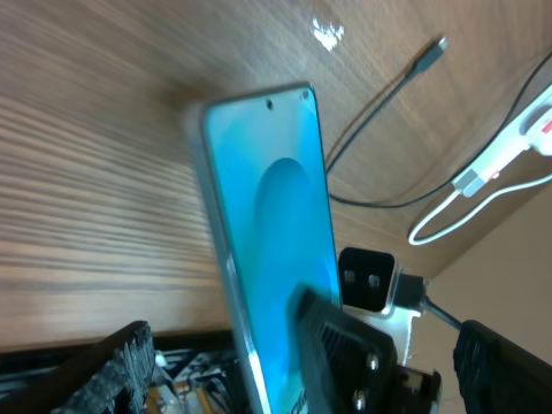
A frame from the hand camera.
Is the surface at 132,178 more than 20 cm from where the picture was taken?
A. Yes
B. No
A.
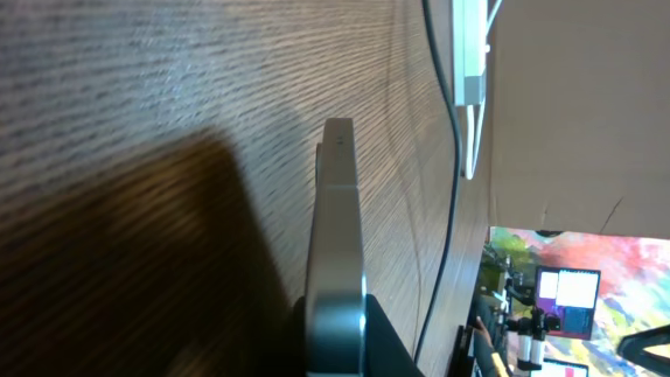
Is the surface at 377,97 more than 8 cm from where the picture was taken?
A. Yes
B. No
A.
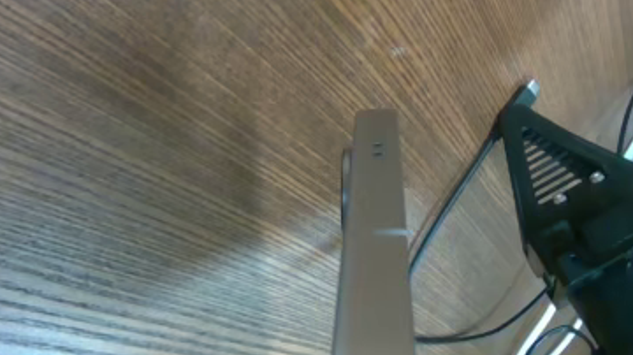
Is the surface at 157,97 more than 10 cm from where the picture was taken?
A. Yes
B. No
A.
